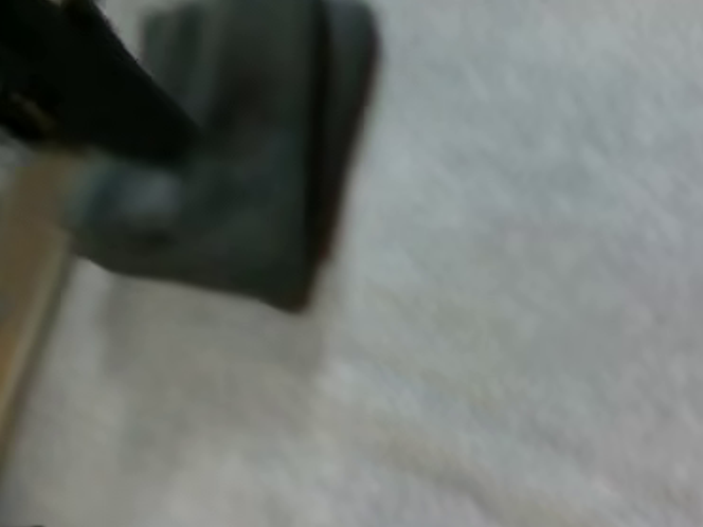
**how far away is pixel (535, 404) from pixel (129, 86)
Options: 12in | 19in | 5in | 8in**
8in

**What distance is there between pixel (686, 145) and pixel (334, 309)?
Options: 26in | 7in | 3in | 13in**
7in

**So is pixel (209, 272) further from the camera than 40in, would you say?
Options: No | Yes**
No

**For my depth test, please say which of pixel (334, 309) and pixel (535, 404) is the farther object.
Options: pixel (535, 404) | pixel (334, 309)**
pixel (334, 309)

